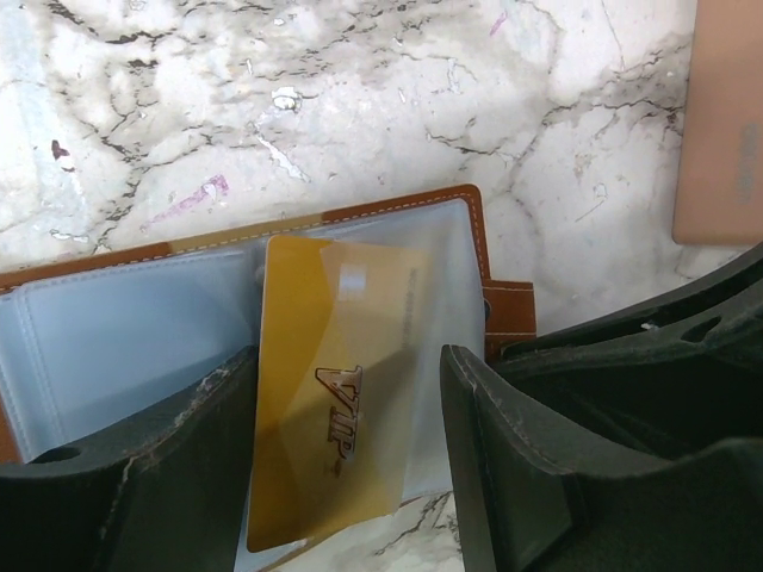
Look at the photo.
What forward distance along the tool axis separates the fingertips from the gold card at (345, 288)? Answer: 1.4 centimetres
